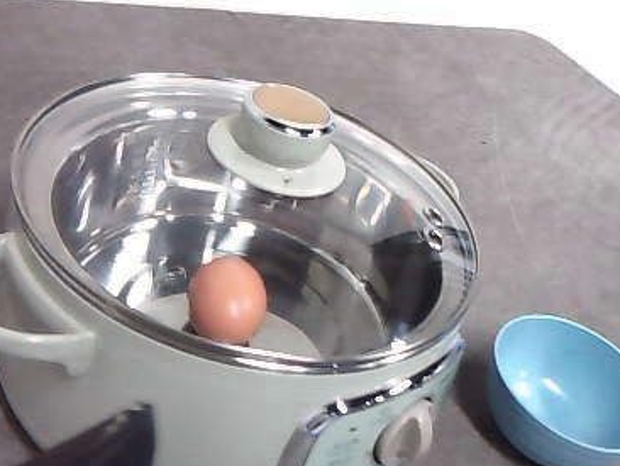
Printing this photo line by line beginning at the top, would the lid at (151, 175) start printing later than the egg at (226, 294)?
no
Sliding the lid at (151, 175) straight sideways out of the frame, which way is the longer trip, left or right?
right
To close the sideways distance to the lid at (151, 175), should the arm shift right or left as seen by the wrist camera?
left
A graduated filter darkens the photo progressively toward its top edge. Which of the egg at (226, 294) or the lid at (151, 175) gets darkened more?
the lid
